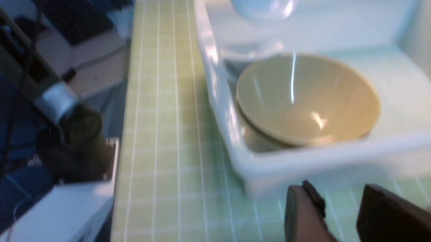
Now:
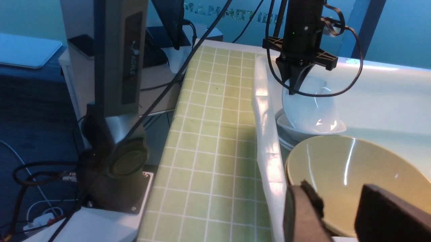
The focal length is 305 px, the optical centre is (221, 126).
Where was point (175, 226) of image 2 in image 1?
[149, 182]
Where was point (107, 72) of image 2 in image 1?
moved
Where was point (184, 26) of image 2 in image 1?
out of view
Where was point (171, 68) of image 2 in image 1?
[119, 31]
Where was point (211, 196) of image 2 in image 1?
[179, 147]
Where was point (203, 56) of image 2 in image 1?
[146, 11]
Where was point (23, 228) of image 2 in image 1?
hidden
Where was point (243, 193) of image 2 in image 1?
[209, 138]
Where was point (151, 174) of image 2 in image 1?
[116, 142]
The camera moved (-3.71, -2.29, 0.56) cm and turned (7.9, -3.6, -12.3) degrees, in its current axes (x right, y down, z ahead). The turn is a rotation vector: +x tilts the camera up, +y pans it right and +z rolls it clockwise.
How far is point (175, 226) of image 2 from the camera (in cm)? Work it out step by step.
In image 1: (149, 182)
Lens distortion: small
With the camera's turn undone = (149, 182) rotated by (-7.9, 3.6, 12.3) degrees = (152, 210)
Parallax in x = 152 − 175 = -23 px
Pixels from centre = 152 − 221 = -69 px
Depth = (focal length × move right − pixels from centre × move ahead) ÷ parallax = (305 × (-3.71) − (-69) × 0.56) ÷ (-23) = (-1131.55 − (-38.64)) ÷ (-23) = -1092.91 ÷ (-23) = 47.5 cm
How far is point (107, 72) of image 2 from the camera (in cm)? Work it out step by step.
In image 1: it moved, so can't triangulate
Depth ≈ 34.1 cm
